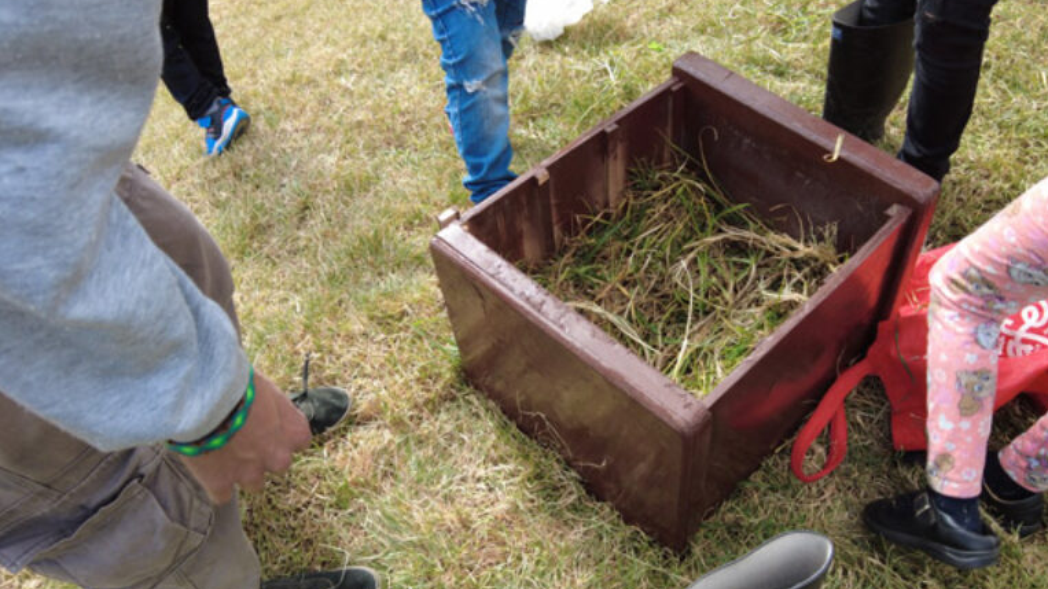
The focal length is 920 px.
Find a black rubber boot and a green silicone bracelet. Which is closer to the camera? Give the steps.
Black rubber boot: at (866, 72), depth: about 150.9 cm
Green silicone bracelet: at (227, 431), depth: about 79.9 cm
Depths: 79.9 < 150.9
Answer: green silicone bracelet
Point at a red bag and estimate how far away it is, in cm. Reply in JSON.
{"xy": [1017, 374], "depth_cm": 120.4}
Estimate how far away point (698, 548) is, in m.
1.201
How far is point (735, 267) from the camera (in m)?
1.356
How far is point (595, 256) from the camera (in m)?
1.374
